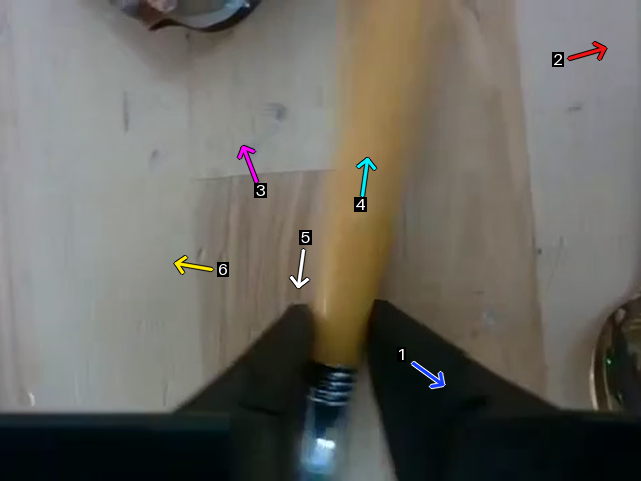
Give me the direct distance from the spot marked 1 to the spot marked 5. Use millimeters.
About 45 mm.

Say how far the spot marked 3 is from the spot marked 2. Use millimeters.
About 89 mm.

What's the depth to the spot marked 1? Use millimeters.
About 66 mm.

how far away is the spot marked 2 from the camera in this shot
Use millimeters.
About 106 mm.

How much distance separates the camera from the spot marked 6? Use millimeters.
About 102 mm.

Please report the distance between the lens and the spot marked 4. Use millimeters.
About 99 mm.

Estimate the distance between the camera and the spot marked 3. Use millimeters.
About 103 mm.

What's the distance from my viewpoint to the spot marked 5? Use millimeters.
About 103 mm.

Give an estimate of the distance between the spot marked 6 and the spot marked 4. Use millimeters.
About 51 mm.

